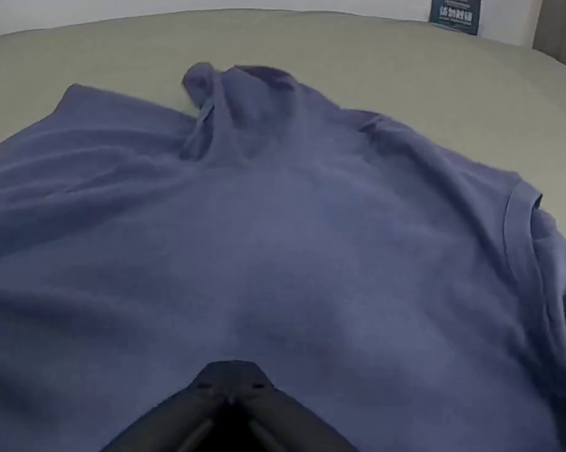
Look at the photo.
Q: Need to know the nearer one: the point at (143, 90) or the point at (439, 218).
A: the point at (439, 218)
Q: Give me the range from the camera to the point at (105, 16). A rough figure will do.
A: about 35 inches
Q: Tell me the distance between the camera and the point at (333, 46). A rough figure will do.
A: about 22 inches
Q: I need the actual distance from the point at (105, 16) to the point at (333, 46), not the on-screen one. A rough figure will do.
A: about 33 inches
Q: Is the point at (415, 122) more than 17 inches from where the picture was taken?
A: no
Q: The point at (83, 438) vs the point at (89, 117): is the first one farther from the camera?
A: no
